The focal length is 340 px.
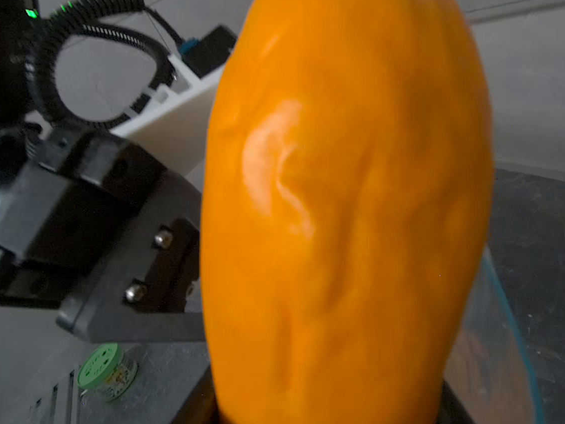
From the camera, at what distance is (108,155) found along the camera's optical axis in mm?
132

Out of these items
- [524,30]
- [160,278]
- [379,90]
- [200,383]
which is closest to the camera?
[379,90]

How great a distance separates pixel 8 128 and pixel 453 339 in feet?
0.670

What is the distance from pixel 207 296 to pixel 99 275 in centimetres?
8.7

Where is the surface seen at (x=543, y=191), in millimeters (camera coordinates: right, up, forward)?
(361, 25, 417)

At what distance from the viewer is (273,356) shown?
6.4cm

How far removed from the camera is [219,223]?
0.066 meters

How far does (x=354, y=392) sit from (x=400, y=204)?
0.032 meters

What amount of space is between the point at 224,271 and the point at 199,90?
0.365 ft

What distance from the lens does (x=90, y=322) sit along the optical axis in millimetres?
138

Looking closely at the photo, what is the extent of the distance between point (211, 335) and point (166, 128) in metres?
0.110

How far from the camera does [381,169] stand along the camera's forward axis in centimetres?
5.4

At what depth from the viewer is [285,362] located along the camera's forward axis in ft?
0.207

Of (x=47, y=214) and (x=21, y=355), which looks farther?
(x=21, y=355)

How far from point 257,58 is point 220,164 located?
0.019m

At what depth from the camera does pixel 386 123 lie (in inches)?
2.05

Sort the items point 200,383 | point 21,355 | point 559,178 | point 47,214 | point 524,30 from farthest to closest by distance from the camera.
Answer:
point 21,355
point 559,178
point 524,30
point 47,214
point 200,383

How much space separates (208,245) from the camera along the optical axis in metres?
0.070

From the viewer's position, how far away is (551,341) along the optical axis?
0.303 metres

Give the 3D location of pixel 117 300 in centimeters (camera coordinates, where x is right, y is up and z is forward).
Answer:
(-6.1, -3.0, 14.1)

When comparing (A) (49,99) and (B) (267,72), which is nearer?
(B) (267,72)

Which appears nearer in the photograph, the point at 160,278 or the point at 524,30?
the point at 160,278

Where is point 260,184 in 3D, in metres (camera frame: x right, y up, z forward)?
(-0.003, 0.005, 0.058)
